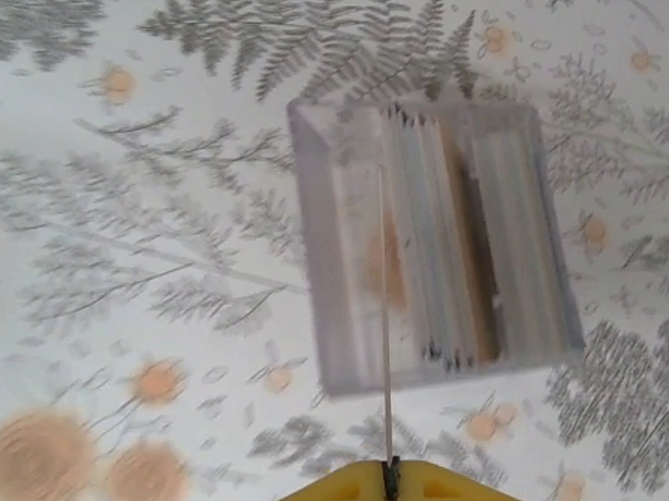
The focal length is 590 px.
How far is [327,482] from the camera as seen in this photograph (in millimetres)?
81

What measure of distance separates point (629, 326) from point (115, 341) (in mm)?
227

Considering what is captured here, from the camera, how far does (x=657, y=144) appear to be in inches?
11.12

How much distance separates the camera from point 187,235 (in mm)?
257

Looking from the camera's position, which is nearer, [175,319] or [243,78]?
[175,319]

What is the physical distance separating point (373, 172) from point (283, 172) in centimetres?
4.1

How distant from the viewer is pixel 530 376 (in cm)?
25.2

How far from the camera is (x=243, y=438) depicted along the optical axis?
23.9 cm

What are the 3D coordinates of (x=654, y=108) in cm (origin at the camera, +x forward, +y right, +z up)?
(28.7, 16.4, 7.3)

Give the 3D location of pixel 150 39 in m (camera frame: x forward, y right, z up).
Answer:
(0.276, -0.084, 0.096)

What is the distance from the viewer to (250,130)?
270mm

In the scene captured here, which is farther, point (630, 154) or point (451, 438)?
point (630, 154)

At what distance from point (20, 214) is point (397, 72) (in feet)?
0.584

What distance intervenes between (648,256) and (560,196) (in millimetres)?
52

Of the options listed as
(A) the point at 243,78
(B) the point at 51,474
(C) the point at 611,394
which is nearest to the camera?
(B) the point at 51,474

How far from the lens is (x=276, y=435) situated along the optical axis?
0.788ft

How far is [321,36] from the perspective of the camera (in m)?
0.283
